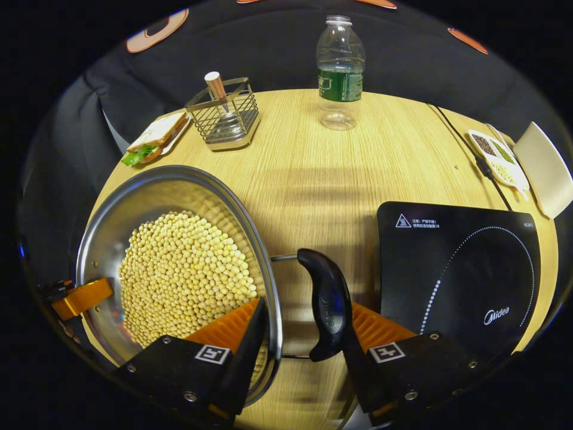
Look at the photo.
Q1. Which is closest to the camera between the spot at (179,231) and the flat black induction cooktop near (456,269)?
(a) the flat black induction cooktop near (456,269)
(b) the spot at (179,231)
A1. a

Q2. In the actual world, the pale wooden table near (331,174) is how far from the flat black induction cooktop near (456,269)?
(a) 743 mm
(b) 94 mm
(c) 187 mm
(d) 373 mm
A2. c

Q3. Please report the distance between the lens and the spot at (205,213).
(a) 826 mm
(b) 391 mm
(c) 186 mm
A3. c

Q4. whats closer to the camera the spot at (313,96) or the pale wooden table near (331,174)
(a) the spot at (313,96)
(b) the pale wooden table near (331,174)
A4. b

